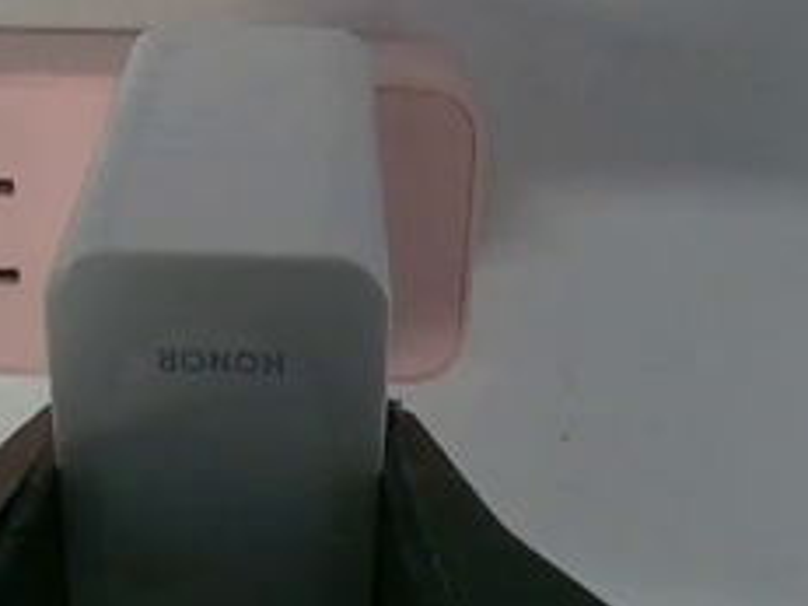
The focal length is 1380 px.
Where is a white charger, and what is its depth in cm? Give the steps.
Location: (218, 306)
Edge pixels: (50, 383), (386, 383)
Apparent span = 386 − 50 = 336 px
Physical span ≈ 2.9 cm
Distance = focal length × physical span / apparent span = 1380 × 2.9 / 336 = 11.9 cm
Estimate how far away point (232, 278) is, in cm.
11.6
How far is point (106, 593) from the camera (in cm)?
12.7
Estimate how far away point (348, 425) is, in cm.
12.0
